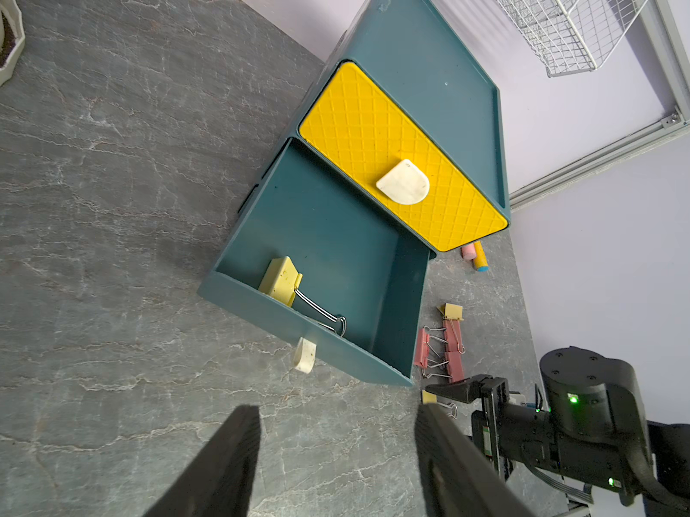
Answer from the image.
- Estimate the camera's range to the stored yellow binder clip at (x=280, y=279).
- 25.1 centimetres
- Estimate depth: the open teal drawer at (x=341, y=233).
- 32.5 centimetres
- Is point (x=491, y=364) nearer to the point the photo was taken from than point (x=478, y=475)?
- No
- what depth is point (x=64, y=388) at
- 21.4 centimetres
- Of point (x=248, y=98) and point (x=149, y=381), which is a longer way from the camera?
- Point (x=248, y=98)
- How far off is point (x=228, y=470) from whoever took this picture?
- 7.4 centimetres
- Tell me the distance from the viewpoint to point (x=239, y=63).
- 41.6 centimetres
